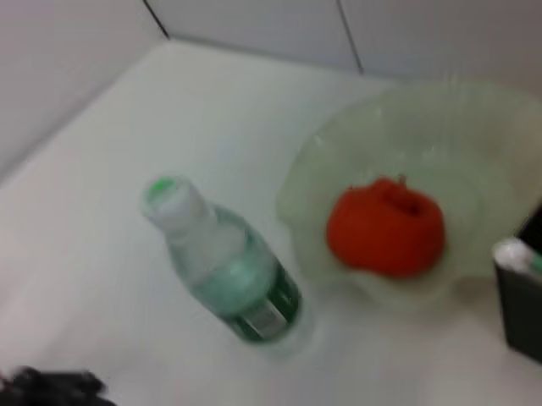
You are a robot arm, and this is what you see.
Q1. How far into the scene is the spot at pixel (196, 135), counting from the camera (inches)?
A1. approximately 24.0 in

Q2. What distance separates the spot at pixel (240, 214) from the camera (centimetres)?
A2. approximately 49.8 cm

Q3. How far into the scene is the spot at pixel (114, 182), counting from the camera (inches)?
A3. approximately 24.0 in

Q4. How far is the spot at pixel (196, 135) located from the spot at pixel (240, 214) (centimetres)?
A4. approximately 15.7 cm

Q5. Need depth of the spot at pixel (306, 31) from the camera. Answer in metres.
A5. approximately 0.569 m

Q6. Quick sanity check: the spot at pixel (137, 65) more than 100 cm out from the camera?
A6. no

